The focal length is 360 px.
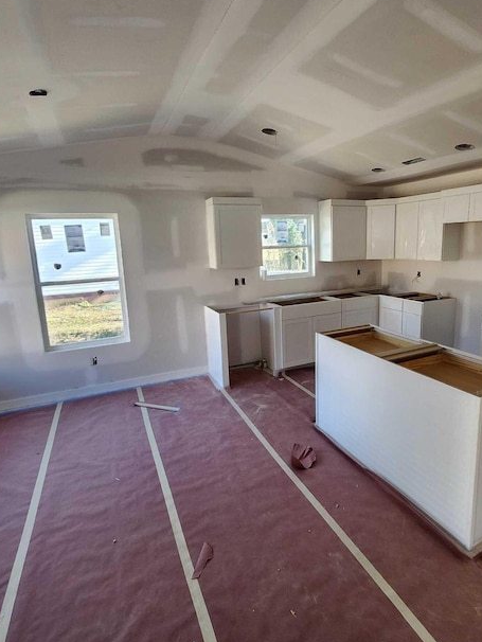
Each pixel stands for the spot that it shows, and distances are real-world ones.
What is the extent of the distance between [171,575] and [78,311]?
10.7 feet

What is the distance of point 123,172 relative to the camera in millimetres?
4368

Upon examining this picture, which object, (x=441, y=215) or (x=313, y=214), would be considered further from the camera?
(x=313, y=214)

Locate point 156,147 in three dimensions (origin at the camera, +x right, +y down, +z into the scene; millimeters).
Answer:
(-1014, -2149, 4446)

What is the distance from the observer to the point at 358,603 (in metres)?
1.88

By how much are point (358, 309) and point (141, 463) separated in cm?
352

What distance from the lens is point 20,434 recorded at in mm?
3904

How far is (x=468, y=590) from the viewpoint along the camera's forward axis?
6.13ft

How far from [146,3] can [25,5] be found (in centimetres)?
53

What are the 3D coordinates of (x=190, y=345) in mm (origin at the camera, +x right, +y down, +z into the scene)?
(-660, 313, 5080)

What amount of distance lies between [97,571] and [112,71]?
10.3ft

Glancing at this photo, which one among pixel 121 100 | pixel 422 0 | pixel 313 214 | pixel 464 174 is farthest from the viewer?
pixel 313 214

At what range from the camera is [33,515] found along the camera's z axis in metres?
2.79

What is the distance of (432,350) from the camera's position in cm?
265

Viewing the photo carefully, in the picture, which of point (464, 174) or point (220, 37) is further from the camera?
point (464, 174)

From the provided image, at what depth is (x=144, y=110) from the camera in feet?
11.2

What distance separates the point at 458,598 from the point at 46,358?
172 inches

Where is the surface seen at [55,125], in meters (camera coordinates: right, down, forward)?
(-1.67, -1.80, 3.37)

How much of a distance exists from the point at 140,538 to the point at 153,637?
0.66 metres

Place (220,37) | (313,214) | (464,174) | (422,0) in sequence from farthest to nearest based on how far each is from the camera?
(313,214) → (464,174) → (220,37) → (422,0)

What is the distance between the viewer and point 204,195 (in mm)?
4778

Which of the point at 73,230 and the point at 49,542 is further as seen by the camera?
the point at 73,230

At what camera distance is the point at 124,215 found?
14.7 ft
